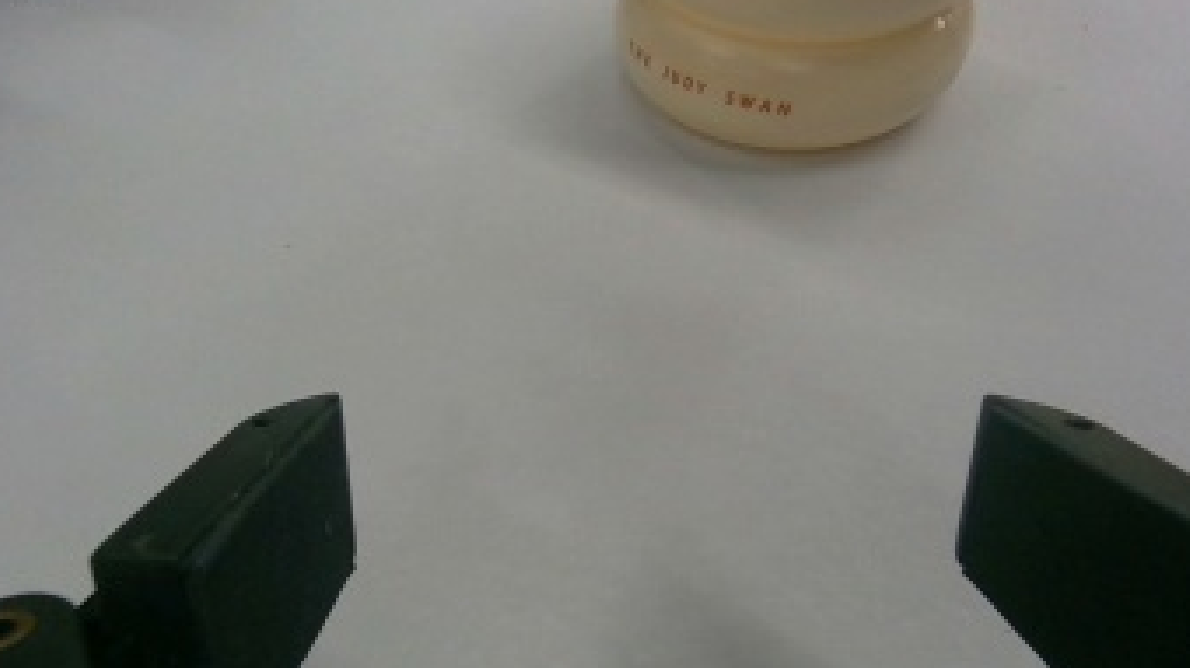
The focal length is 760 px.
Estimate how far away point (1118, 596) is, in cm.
7.4
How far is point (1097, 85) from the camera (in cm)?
22.9
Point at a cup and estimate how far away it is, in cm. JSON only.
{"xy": [796, 54], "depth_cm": 19.0}
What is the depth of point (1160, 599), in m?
0.069
